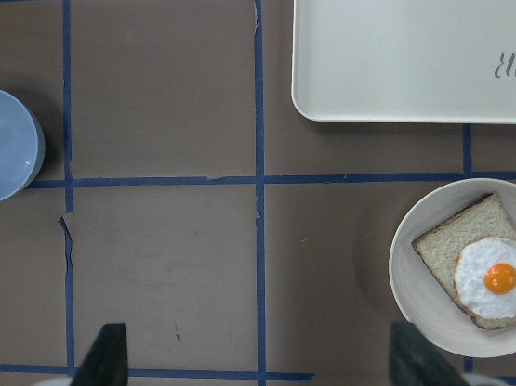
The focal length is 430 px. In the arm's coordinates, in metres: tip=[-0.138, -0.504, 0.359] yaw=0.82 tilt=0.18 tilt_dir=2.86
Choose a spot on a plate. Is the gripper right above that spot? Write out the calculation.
Plate: at (421, 299)
Going straight down, the gripper lands at: (258, 240)
Offset right in the image ≈ 0.186 m
Offset up in the image ≈ -0.071 m
Image right, in the arm's axes = (cos(yaw), sin(yaw)) = (cos(0.82), sin(0.82)) = (0.682, 0.731)
Image up, in the arm's axes = (-sin(yaw), cos(yaw)) = (-0.731, 0.682)
Move = offset right × image right + offset up × image up = 0.186 × (0.682, 0.731) + (-0.071) × (-0.731, 0.682) = (0.179, 0.088) m
Target = tip + move = (-0.138, -0.504) + (0.179, 0.088) = (0.041, -0.416) m
Distance to move = √(0.179² + 0.088²) = 0.199 m
Lined up (within 0.02 m)? 0.199 ≥ 0.02, so no
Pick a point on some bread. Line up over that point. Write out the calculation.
Bread: at (483, 219)
Going straight down, the gripper lands at: (258, 240)
Offset right in the image ≈ 0.251 m
Offset up in the image ≈ 0.022 m
Image right, in the arm's axes = (cos(yaw), sin(yaw)) = (cos(0.82), sin(0.82)) = (0.682, 0.731)
Image up, in the arm's axes = (-sin(yaw), cos(yaw)) = (-0.731, 0.682)
Move = offset right × image right + offset up × image up = 0.251 × (0.682, 0.731) + 0.022 × (-0.731, 0.682) = (0.155, 0.198) m
Target = tip + move = (-0.138, -0.504) + (0.155, 0.198) = (0.017, -0.306) m
Distance to move = √(0.155² + 0.198²) = 0.251 m
Already lined up (within 0.02 m)? 0.251 ≥ 0.02, so no
